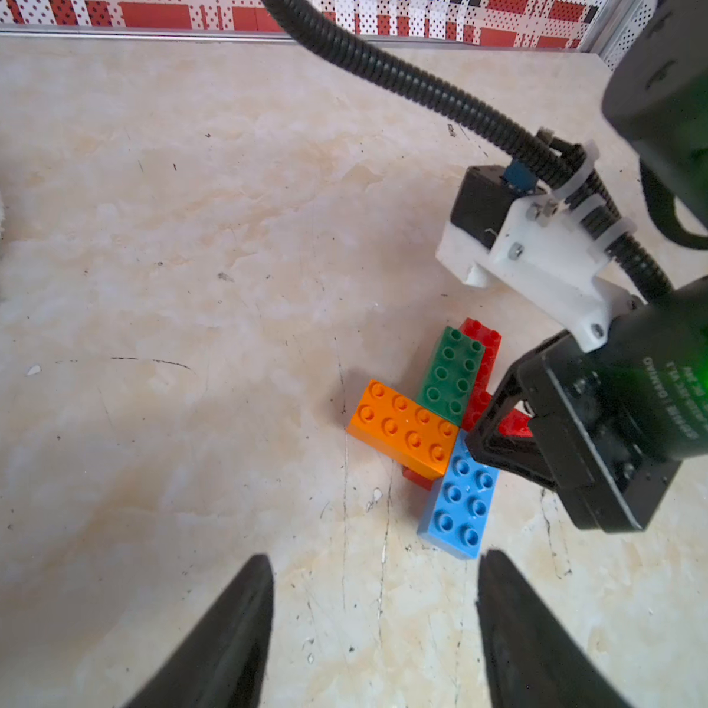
<question>which one's closer to the fingertips, the green brick seen at 449,382 or the orange brick seen at 394,426?</question>
<answer>orange brick</answer>
<question>is the blue brick seen at 453,522 left of your jaws?</question>
<answer>no</answer>
<question>Image-space vertical direction needed to move the green brick seen at 449,382 onto the blue brick seen at 453,522: up or down?</question>
<answer>down</answer>
